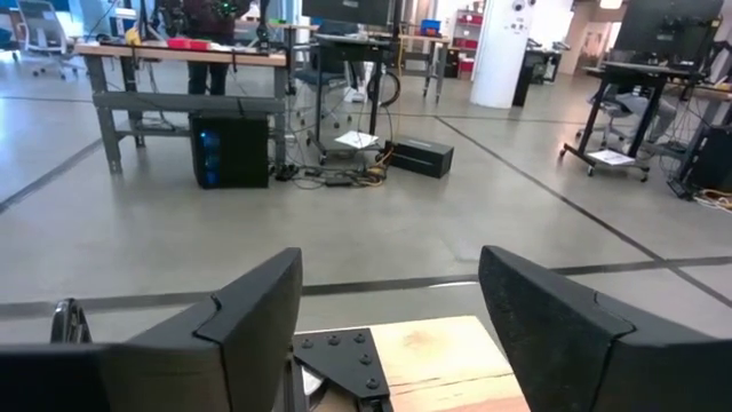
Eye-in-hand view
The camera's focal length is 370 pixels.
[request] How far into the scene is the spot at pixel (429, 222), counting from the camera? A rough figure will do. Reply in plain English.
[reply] About 2.2 m.
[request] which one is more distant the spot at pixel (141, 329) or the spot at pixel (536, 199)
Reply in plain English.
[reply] The spot at pixel (536, 199) is further away.
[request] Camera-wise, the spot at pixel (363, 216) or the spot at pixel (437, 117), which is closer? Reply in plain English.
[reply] That's the spot at pixel (363, 216).
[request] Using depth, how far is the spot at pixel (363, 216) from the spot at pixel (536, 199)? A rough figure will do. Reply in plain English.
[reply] Approximately 1.3 m.
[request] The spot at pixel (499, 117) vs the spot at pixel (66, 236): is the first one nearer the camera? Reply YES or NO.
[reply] NO
